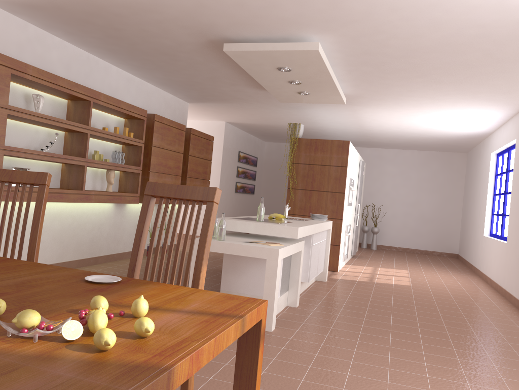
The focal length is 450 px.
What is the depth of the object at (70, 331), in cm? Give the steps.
Endpoints: (61, 329), (83, 329)
Actual size ~ 4.2 cm
Apparent size = 83 - 61 = 22 px
Distance = focal length * actual size / apparent size = 450 * 4.2 / 22 = 85.9 cm
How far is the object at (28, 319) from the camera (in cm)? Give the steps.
Endpoints: (11, 320), (40, 320)
Actual size ~ 5.5 cm
Apparent size = 40 - 11 = 29 px
Distance = focal length * actual size / apparent size = 450 * 5.5 / 29 = 85.3 cm
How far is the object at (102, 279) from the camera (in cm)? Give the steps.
Endpoints: (84, 278), (121, 279)
Actual size ~ 11.4 cm
Apparent size = sqrt((121 - 84)**2 + (279 - 278)**2) = 37 px
Distance = focal length * actual size / apparent size = 450 * 11.4 / 37 = 138.6 cm
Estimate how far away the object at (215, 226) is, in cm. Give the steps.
Endpoints: (217, 213), (213, 238)
Actual size ~ 21.9 cm
Apparent size = sqrt((217 - 213)**2 + (238 - 213)**2) = 25 px
Distance = focal length * actual size / apparent size = 450 * 21.9 / 25 = 394.2 cm
